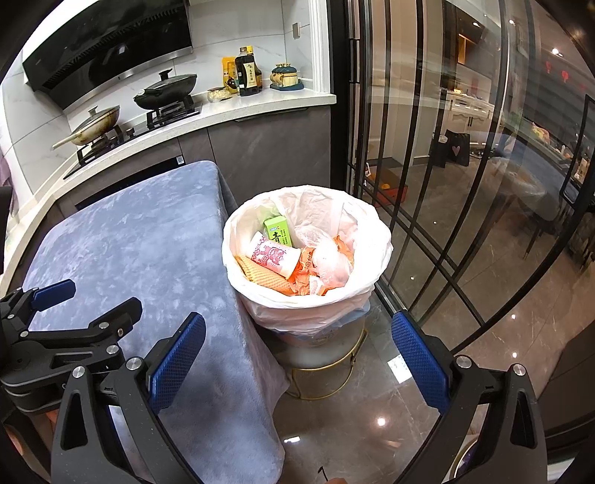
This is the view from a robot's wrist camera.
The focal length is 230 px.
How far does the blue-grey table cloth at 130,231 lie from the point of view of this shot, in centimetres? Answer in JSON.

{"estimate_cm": 37.2}

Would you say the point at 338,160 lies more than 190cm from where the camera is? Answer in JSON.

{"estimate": false}

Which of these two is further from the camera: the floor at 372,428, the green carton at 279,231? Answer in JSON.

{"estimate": "floor"}

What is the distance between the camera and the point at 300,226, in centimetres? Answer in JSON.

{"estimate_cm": 48.4}

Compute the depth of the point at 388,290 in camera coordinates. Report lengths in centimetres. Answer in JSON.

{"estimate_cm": 102.2}

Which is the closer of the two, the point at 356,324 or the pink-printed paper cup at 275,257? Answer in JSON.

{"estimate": "pink-printed paper cup at 275,257"}

